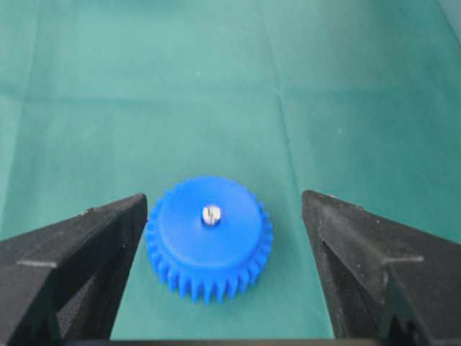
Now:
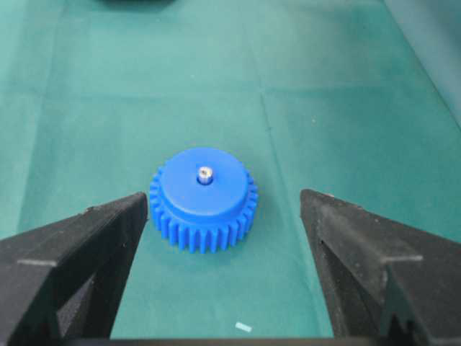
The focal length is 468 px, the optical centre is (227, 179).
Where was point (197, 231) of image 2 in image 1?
[201, 283]
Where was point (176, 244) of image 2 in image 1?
[176, 291]
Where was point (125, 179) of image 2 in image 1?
hidden
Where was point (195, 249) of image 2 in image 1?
[198, 299]
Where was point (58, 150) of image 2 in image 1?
[40, 168]
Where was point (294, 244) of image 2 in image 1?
[314, 294]
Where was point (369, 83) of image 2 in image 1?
[405, 83]
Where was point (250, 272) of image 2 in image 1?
[262, 329]
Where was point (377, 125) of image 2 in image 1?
[414, 138]
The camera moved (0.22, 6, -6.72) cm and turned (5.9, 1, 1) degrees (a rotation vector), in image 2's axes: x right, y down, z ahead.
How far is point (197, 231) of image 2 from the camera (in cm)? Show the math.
Same point in image 1: (201, 283)
Lens distortion: small
With the camera's turn undone = (201, 283) rotated by (-5.9, -1, -1) degrees = (194, 336)
Disparity in y = 336 - 231 = 105 px
Pixels from centre = 336 - 179 = 157 px
Depth = (focal length * move down - pixels from centre * move ahead) / disparity = (468 * 6 - 157 * (-6.72)) / 105 = (2808 - (-1055.04)) / 105 = 3863.04 / 105 = 36.8 cm
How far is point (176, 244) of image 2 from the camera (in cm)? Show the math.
Same point in image 1: (176, 291)
Lens distortion: small
With the camera's turn undone = (176, 291) rotated by (-5.9, -1, -1) degrees = (168, 345)
Disparity in y = 345 - 244 = 101 px
Pixels from centre = 345 - 179 = 166 px
Depth = (focal length * move down - pixels from centre * move ahead) / disparity = (468 * 6 - 166 * (-6.72)) / 101 = (2808 - (-1115.52)) / 101 = 3923.52 / 101 = 38.8 cm
